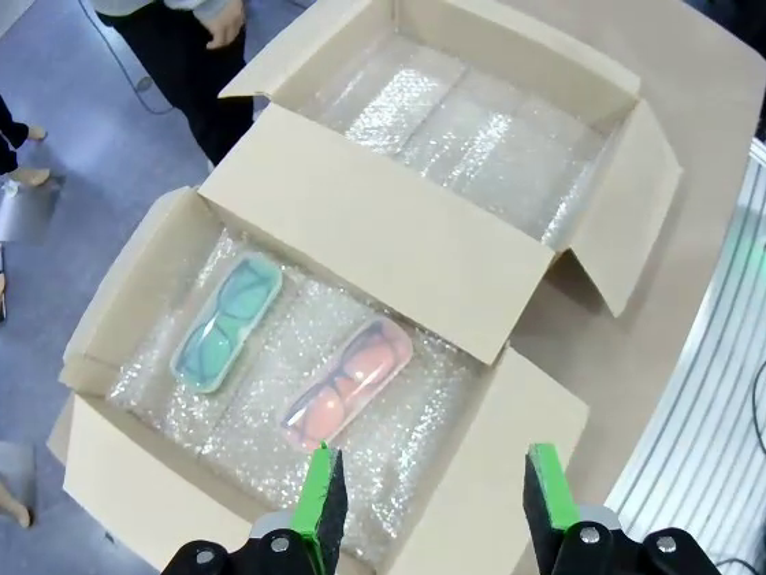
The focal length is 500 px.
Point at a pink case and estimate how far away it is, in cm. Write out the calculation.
Location: (378, 352)
Edges: (292, 442), (400, 327)
Size in the image = √((400 − 292)² + (442 − 327)²) = 158 px
Physical size ≈ 17.0 cm
Depth = focal length × physical size ÷ size in the image = 500 × 17.0 ÷ 158 = 53.8 cm
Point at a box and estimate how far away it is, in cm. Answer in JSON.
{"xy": [612, 233], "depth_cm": 46.6}
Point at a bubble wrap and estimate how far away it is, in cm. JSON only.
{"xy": [229, 427], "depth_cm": 51.0}
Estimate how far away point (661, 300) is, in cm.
55.6
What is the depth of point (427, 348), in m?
0.535
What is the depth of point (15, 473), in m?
1.285
